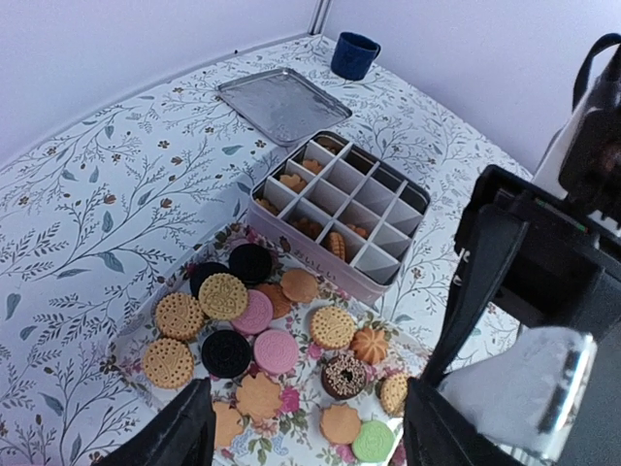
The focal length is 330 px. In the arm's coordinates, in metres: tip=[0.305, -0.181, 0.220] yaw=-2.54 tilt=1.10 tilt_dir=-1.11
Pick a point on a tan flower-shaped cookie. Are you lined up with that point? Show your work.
Tan flower-shaped cookie: at (257, 395)
Where the gripper would land if lowered straight down: (246, 423)
Gap right in the picture ≈ 0.008 m
Gap up in the picture ≈ 0.025 m
Picture right, in the arm's axes = (cos(yaw), sin(yaw)) = (cos(-2.54), sin(-2.54)) = (-0.824, -0.566)
Picture up, in the arm's axes = (-sin(yaw), cos(yaw)) = (0.566, -0.824)
Move = gap right × picture right + gap up × picture up = 0.008 × (-0.824, -0.566) + 0.025 × (0.566, -0.824) = (0.008, -0.025) m
New position = tip + move = (0.305, -0.181) + (0.008, -0.025) = (0.313, -0.206) m
Length of the move = √(0.008² + (-0.025)²) = 0.026 m
Lined up (within 0.02 m)? 0.026 ≥ 0.02, so no
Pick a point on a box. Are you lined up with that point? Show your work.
Box: at (356, 189)
Where the gripper would land if lowered straight down: (246, 423)
Gap right in the picture ≈ 0.104 m
Gap up in the picture ≈ 0.260 m
Picture right, in the arm's axes = (cos(yaw), sin(yaw)) = (cos(-2.54), sin(-2.54)) = (-0.824, -0.566)
Picture up, in the arm's axes = (-sin(yaw), cos(yaw)) = (0.566, -0.824)
Move = gap right × picture right + gap up × picture up = 0.104 × (-0.824, -0.566) + 0.260 × (0.566, -0.824) = (0.061, -0.273) m
New position = tip + move = (0.305, -0.181) + (0.061, -0.273) = (0.366, -0.454) m
Length of the move = √(0.061² + (-0.273)²) = 0.280 m
Lined up (within 0.02 m)? 0.280 ≥ 0.02, so no
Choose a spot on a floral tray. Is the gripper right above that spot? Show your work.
Floral tray: at (289, 439)
Where the gripper would land if lowered straight down: (246, 423)
Gap right in the picture ≈ 0.040 m
Gap up in the picture ≈ -0.013 m
Picture right, in the arm's axes = (cos(yaw), sin(yaw)) = (cos(-2.54), sin(-2.54)) = (-0.824, -0.566)
Picture up, in the arm's axes = (-sin(yaw), cos(yaw)) = (0.566, -0.824)
Move = gap right × picture right + gap up × picture up = 0.040 × (-0.824, -0.566) + (-0.013) × (0.566, -0.824) = (-0.040, -0.012) m
New position = tip + move = (0.305, -0.181) + (-0.040, -0.012) = (0.265, -0.193) m
Length of the move = √((-0.040)² + (-0.012)²) = 0.042 m
Lined up (within 0.02 m)? 0.042 ≥ 0.02, so no
